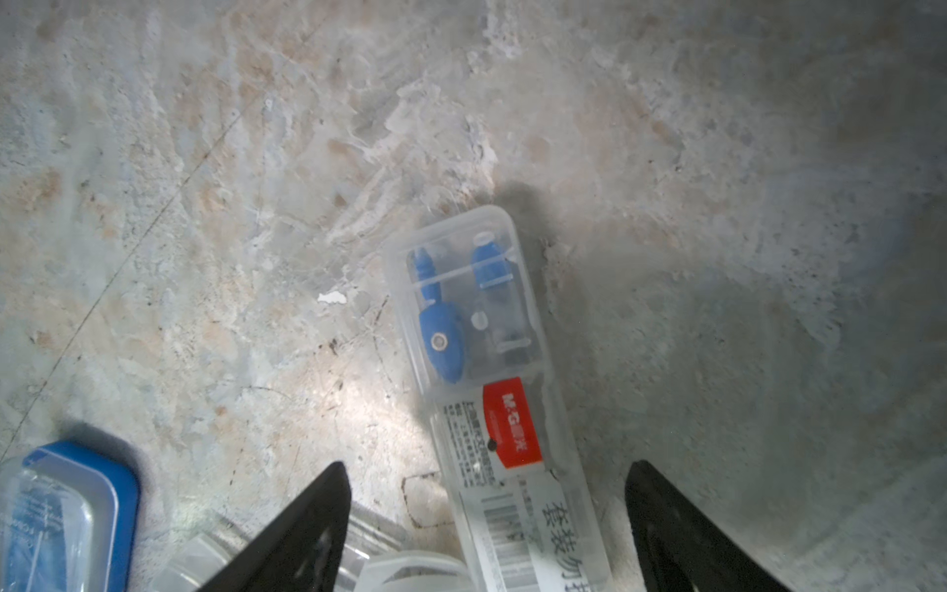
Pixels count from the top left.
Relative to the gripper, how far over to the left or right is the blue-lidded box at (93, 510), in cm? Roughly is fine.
15 centimetres left
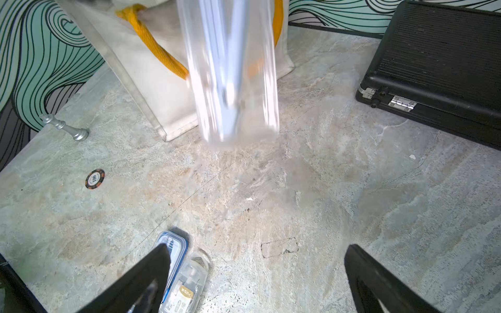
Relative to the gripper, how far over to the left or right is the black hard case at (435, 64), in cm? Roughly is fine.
28 centimetres right
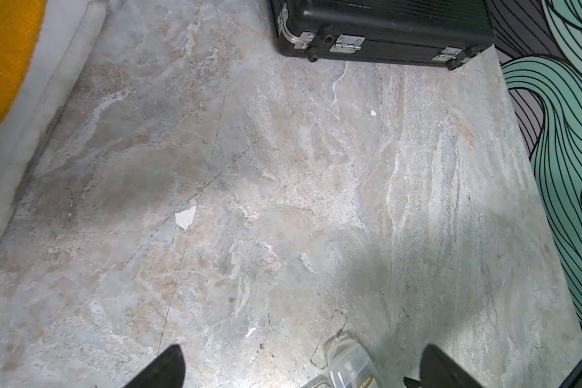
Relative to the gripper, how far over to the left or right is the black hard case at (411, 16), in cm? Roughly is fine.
12 centimetres right
